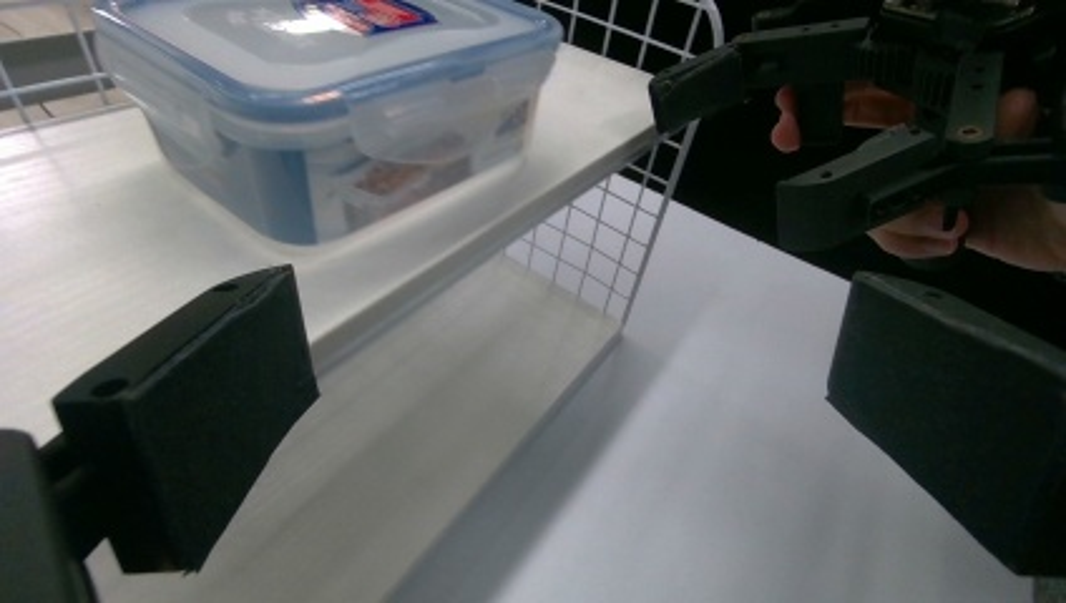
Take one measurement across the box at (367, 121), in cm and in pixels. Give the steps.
Actual size ≈ 12.3 cm
Opposite edges: (149, 121), (529, 121)
Apparent size = 529 - 149 = 380 px
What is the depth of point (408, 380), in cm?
36.1
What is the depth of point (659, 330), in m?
0.45
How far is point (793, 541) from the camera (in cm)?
33.0
